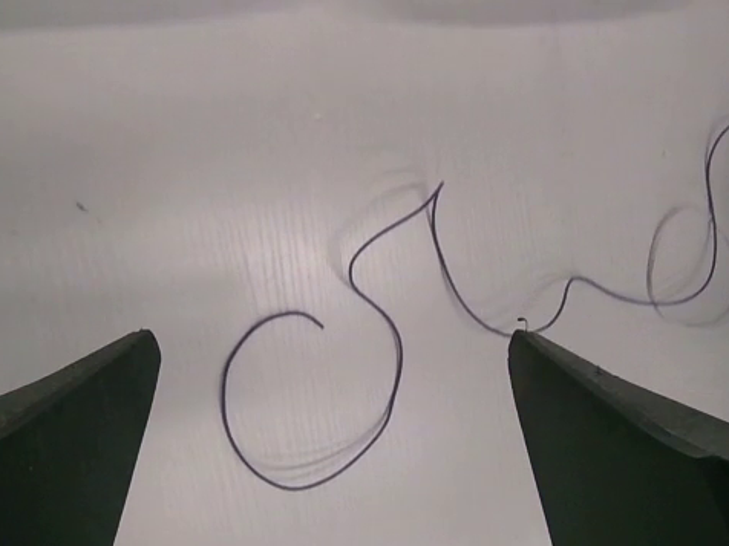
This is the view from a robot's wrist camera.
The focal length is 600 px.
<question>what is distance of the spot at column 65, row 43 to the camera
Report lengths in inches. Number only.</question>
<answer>11.5</answer>
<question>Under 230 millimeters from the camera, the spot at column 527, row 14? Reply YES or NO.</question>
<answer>NO</answer>
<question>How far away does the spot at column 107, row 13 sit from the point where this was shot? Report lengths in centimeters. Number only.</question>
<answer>29.8</answer>
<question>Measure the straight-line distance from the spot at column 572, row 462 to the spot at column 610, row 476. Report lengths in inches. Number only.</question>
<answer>0.6</answer>
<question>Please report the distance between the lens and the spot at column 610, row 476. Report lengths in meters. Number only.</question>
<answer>0.096</answer>
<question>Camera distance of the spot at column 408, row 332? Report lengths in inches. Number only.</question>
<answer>14.3</answer>
